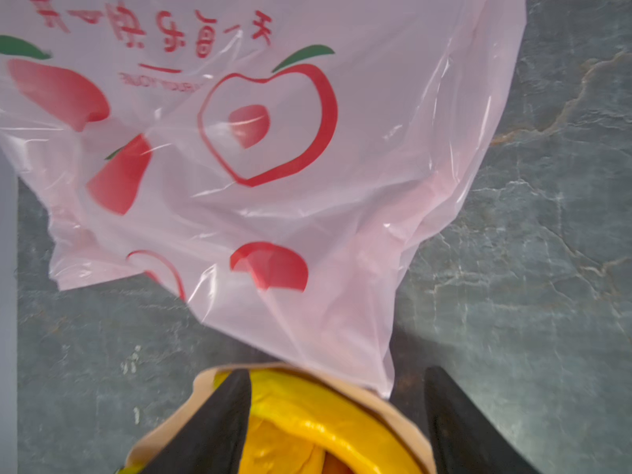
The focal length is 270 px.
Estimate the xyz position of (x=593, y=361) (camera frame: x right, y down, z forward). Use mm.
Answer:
(189, 79, 172)

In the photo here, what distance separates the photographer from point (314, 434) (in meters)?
0.158

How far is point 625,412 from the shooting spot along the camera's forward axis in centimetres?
17.0

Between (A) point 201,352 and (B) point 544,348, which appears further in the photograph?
(A) point 201,352

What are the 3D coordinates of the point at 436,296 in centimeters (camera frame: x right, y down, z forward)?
(9.0, 4.1, 19.3)

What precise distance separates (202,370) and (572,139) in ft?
1.099

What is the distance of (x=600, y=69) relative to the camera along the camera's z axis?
0.156 metres

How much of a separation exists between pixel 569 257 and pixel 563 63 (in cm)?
11.8

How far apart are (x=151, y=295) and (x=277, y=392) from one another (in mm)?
170

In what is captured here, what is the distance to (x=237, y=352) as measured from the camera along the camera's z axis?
24.1 cm

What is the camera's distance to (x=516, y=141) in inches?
6.74

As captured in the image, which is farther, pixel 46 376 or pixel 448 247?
pixel 46 376

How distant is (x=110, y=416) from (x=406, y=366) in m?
0.306

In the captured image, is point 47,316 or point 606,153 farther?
point 47,316

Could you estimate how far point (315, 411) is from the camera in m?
0.160

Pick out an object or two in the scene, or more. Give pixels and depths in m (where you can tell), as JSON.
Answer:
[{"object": "plastic bag", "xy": [259, 185]}, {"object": "peach wavy-edged dish", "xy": [390, 412], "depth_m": 0.155}, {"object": "yellow banana", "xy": [316, 414], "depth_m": 0.160}]

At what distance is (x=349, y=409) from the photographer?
0.165 meters

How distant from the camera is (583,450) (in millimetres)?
178
